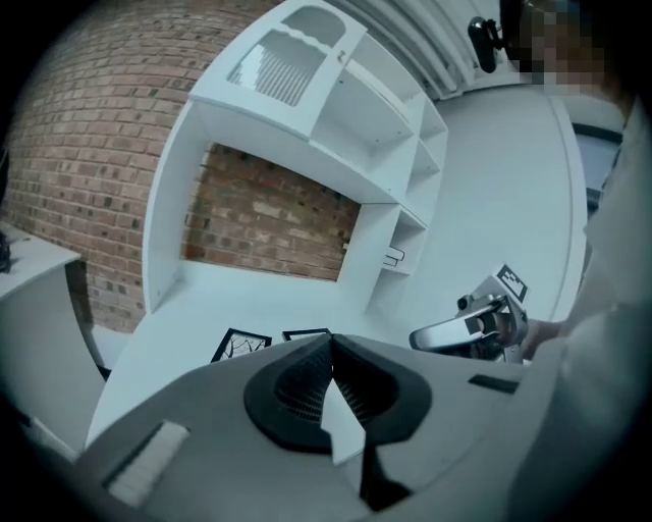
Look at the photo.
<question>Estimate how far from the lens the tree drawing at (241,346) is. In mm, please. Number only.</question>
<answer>300</answer>
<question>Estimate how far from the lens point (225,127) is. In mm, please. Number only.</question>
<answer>299</answer>
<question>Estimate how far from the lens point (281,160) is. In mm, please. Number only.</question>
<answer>478</answer>
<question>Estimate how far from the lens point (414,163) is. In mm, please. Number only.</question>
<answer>709</answer>
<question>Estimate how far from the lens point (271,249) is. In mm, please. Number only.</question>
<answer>671</answer>
